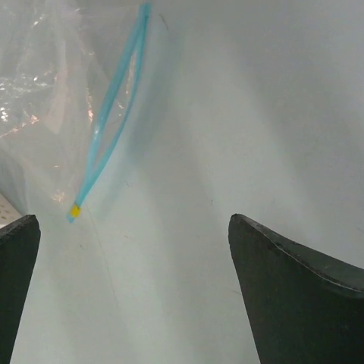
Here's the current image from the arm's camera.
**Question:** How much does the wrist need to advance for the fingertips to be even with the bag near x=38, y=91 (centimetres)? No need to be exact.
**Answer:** 32 cm.

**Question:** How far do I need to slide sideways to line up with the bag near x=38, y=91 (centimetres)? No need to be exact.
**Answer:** 14 cm left.

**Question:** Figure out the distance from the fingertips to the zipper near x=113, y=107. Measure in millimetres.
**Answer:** 278 mm.

